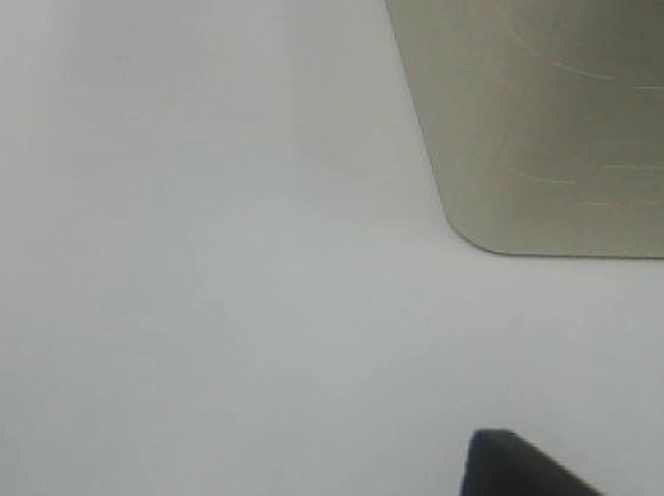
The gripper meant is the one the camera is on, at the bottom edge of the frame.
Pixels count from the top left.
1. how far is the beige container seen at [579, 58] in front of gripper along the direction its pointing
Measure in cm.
26.5
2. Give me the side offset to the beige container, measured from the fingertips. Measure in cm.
16.1 to the right
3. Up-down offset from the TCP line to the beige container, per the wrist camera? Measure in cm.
2.7 up
